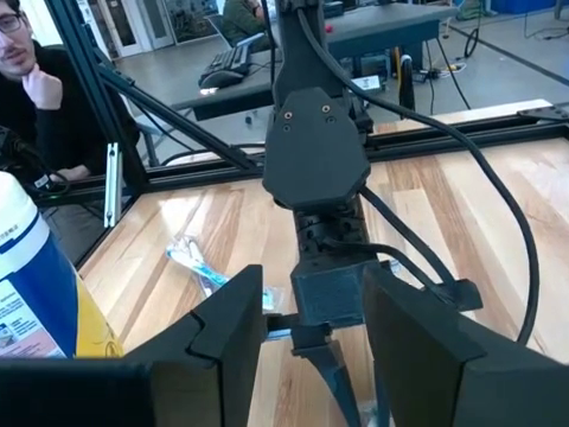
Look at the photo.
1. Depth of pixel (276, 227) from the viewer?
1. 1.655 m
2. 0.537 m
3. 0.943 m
2
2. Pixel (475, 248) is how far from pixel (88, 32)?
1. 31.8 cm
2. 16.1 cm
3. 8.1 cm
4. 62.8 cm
4
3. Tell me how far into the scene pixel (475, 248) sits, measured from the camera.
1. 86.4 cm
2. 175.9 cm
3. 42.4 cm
3
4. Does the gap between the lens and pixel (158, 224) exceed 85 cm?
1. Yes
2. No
2
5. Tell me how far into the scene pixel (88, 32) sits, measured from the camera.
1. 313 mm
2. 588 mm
2
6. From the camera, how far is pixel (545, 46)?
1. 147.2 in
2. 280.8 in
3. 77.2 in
1
